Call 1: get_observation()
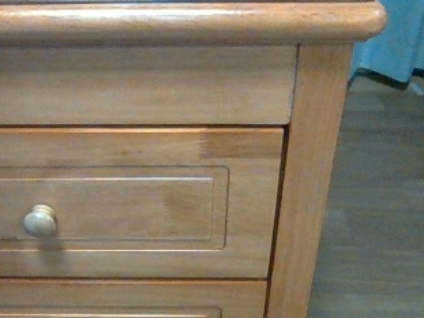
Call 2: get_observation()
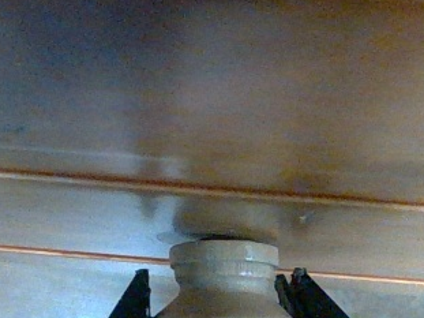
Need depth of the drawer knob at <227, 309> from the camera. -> 3.3 inches.
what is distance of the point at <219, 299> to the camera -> 3.3 inches.
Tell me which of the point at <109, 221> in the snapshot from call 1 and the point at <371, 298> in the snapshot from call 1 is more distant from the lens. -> The point at <371, 298> in the snapshot from call 1.
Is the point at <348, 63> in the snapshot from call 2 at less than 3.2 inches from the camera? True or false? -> True.
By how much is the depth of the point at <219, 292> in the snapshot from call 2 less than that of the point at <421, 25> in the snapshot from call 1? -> 52.8 inches.
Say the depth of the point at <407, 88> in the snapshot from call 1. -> 60.3 inches.
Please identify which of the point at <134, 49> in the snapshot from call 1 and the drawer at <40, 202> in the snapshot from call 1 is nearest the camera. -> The point at <134, 49> in the snapshot from call 1.
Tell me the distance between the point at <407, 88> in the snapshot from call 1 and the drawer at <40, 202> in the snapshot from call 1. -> 51.6 inches.
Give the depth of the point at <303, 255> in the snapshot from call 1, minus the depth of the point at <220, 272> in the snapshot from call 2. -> 15.2 inches.
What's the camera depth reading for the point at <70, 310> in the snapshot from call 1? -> 19.5 inches.
